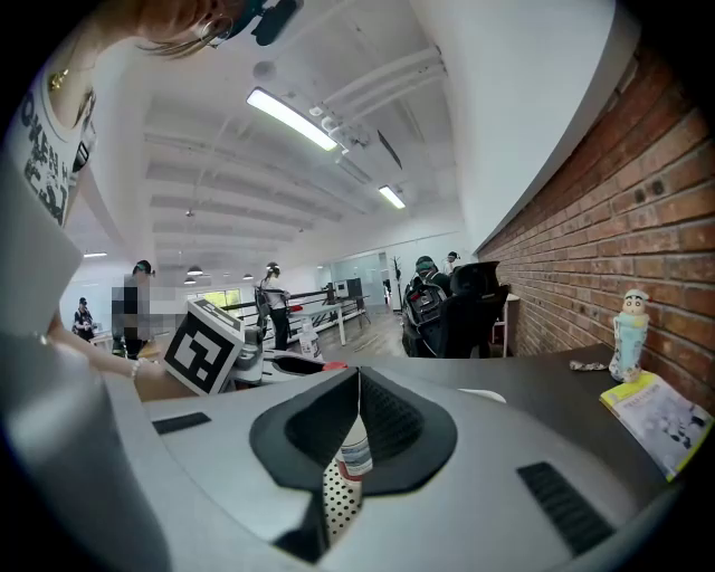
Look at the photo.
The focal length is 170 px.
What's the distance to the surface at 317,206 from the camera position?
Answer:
482.9 centimetres
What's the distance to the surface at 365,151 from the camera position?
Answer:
191.0 centimetres
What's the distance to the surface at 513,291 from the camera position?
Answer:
137.2 centimetres
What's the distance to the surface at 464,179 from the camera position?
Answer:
225.8 centimetres
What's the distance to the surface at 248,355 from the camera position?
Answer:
13.8 centimetres
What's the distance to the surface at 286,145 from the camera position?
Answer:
218.9 centimetres
